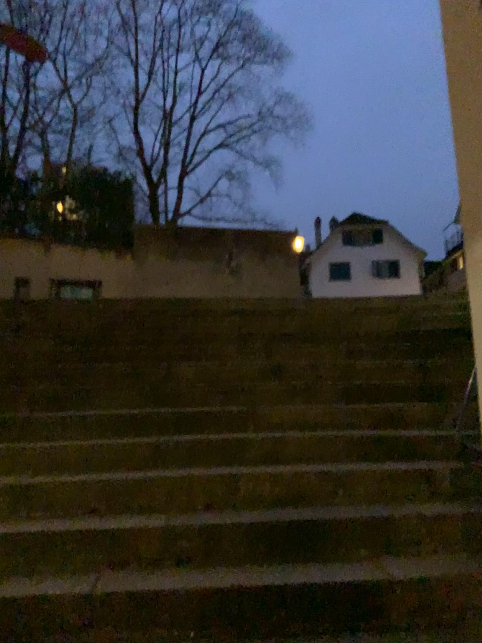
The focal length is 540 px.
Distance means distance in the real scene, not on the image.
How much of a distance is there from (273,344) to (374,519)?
2394mm

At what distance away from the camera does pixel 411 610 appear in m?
2.21

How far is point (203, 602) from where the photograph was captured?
2203 millimetres

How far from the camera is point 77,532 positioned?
2.55 m

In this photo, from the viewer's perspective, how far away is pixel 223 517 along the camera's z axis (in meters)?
2.61

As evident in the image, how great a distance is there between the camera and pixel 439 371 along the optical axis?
408cm

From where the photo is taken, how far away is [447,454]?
3119 mm

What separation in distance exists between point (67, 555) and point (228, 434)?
1263mm

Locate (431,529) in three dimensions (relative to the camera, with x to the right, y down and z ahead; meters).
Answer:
(0.94, 1.05, 2.63)

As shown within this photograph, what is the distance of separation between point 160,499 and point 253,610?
2.61ft

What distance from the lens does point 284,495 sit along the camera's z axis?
284 centimetres

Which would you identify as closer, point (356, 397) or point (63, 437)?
point (63, 437)

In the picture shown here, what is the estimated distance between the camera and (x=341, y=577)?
2.29 metres

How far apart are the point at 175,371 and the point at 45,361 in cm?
108

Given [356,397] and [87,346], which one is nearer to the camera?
[356,397]

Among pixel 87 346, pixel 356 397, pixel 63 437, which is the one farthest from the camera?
pixel 87 346

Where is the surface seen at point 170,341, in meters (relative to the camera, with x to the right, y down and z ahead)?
(-0.63, 0.25, 4.94)

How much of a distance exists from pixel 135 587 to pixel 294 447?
1360 millimetres

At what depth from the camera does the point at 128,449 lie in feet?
10.6

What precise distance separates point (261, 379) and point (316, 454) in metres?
1.10

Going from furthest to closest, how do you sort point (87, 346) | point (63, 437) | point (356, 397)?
point (87, 346) > point (356, 397) > point (63, 437)

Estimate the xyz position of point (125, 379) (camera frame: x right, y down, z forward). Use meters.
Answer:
(-0.88, 0.50, 4.14)
